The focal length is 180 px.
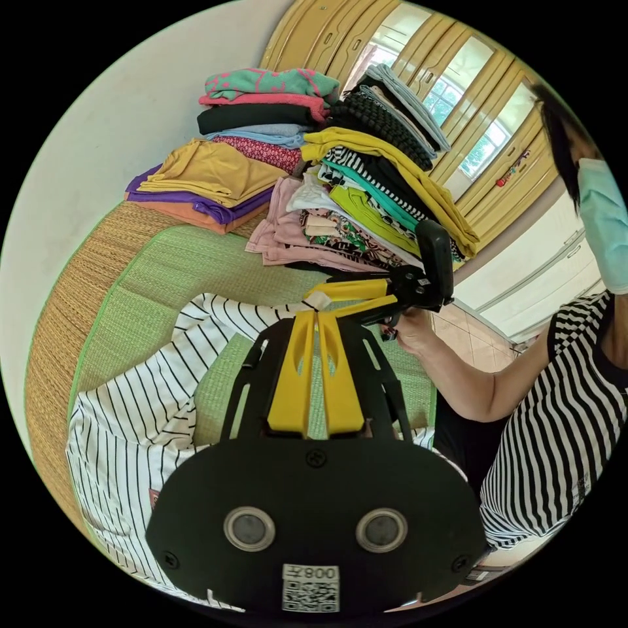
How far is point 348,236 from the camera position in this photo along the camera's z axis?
1.311ft

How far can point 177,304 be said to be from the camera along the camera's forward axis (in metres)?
0.322

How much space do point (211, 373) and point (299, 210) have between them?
1.530ft

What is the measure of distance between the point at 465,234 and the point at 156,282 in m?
0.719

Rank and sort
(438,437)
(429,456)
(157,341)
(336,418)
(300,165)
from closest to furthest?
(429,456) < (336,418) < (157,341) < (438,437) < (300,165)

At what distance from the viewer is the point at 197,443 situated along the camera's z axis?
244mm

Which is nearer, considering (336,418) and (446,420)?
(336,418)

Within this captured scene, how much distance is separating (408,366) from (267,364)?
0.455 meters

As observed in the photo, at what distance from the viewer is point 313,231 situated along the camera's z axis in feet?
1.324

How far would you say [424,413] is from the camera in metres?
0.404

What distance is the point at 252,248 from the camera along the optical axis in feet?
1.393

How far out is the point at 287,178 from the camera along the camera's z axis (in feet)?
1.606

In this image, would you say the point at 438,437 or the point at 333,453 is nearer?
the point at 333,453

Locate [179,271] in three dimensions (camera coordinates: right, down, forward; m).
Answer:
(-0.320, -0.117, 0.348)

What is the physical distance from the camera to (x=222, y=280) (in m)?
0.377

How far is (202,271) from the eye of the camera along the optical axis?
0.368 m

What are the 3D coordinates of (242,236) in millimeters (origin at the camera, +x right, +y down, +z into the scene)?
(-203, -230, 444)

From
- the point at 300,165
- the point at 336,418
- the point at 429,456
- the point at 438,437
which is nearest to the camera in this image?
the point at 429,456

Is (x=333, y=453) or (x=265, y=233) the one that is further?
(x=265, y=233)

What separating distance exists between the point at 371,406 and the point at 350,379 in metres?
0.016

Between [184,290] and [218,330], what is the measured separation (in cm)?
13.4

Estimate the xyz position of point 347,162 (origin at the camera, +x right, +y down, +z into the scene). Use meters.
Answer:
(0.059, -0.310, 0.278)

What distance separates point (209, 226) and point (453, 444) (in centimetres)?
86.6
